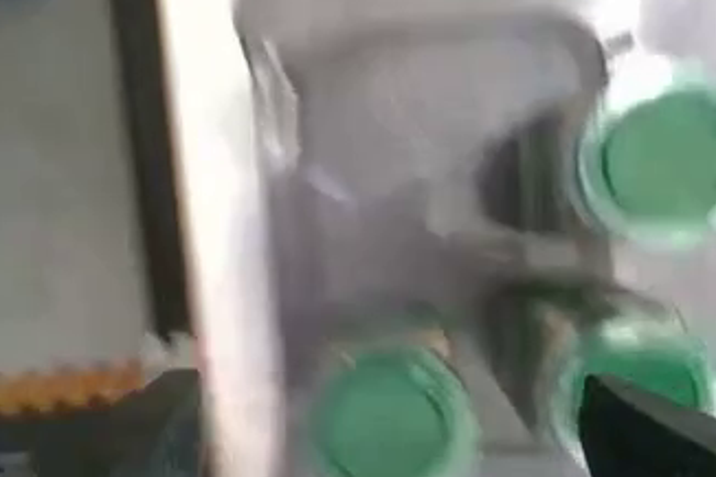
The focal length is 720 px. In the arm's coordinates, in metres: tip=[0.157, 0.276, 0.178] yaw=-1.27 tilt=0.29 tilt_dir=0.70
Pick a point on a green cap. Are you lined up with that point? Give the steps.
Green cap: at (396, 425)
Going straight down, the gripper lands at: (407, 285)
Error right in the image ≈ -0.002 m
Error up in the image ≈ -0.026 m
Image right, in the arm's axes = (cos(yaw), sin(yaw)) = (cos(-1.27), sin(-1.27)) = (0.296, -0.955)
Image up, in the arm's axes = (-sin(yaw), cos(yaw)) = (0.955, 0.296)
Move = error right × image right + error up × image up = -0.002 × (0.296, -0.955) + (-0.026) × (0.955, 0.296) = (-0.025, -0.006) m
Goal = tip + move = (0.157, 0.276) + (-0.025, -0.006) = (0.132, 0.270) m
Length of the move = √((-0.025)² + (-0.006)²) = 0.026 m
Lined up (within 0.02 m)? 0.026 ≥ 0.02, so no
